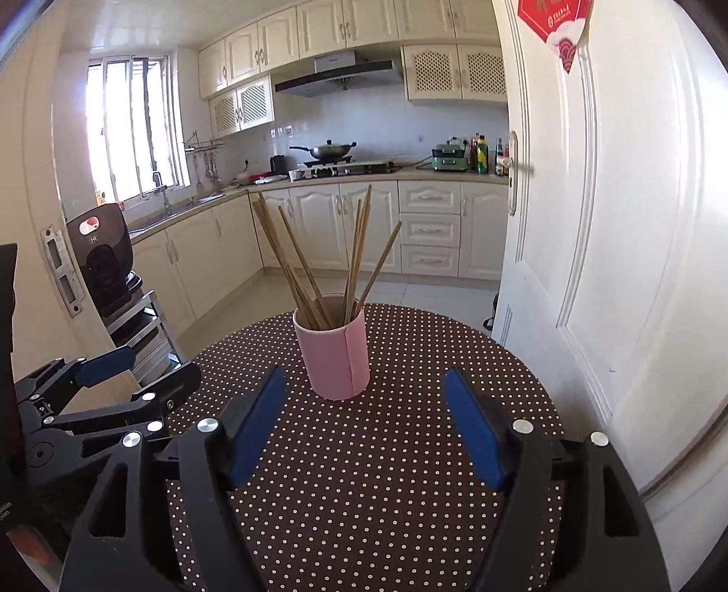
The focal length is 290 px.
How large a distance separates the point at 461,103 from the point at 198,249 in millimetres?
2054

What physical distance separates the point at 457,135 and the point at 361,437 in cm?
216.7

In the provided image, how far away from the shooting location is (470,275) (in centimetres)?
183.6

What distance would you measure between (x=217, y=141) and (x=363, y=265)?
182.1cm

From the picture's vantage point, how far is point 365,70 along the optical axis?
1400 millimetres

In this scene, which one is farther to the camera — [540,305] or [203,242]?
[203,242]

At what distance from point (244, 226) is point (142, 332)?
1448 millimetres

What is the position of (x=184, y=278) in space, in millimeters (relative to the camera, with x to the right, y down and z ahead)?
(-1104, -108, 1505)

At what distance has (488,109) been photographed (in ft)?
5.32

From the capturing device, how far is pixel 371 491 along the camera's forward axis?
221 mm

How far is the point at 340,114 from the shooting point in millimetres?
1965

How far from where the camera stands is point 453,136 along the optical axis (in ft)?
6.02

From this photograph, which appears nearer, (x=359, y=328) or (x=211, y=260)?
(x=359, y=328)

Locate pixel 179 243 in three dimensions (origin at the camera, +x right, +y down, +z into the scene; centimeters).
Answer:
(-110.9, -31.7, 143.5)

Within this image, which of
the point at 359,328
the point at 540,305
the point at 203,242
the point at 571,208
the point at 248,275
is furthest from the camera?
the point at 248,275

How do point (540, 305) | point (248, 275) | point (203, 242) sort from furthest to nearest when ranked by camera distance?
1. point (248, 275)
2. point (203, 242)
3. point (540, 305)

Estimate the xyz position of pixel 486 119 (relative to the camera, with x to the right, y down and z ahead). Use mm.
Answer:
(905, -1303, 1668)

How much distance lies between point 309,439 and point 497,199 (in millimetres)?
1683

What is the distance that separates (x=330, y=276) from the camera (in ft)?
6.99

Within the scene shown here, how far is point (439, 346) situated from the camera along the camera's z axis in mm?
401

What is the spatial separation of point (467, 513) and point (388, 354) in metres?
0.24

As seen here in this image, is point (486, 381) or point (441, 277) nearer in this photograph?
point (486, 381)

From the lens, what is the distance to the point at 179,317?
1.48 m
